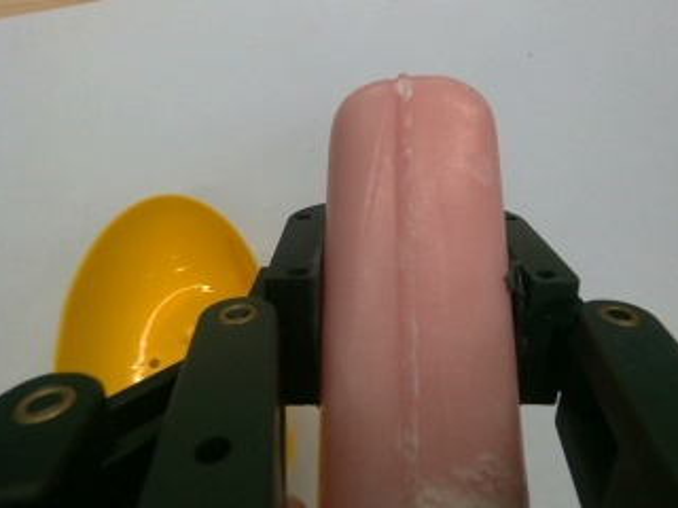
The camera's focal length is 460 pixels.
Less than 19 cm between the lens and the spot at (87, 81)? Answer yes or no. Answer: No.
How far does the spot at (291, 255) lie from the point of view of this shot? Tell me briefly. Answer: Looking through the camera, the spot at (291, 255) is about 8.9 cm away.
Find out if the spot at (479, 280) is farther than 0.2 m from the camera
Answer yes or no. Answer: No.
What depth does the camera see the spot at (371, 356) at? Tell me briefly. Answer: Looking through the camera, the spot at (371, 356) is about 7.4 cm away.
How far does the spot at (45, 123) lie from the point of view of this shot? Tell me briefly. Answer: Seen from the camera, the spot at (45, 123) lies at a depth of 25.5 cm.
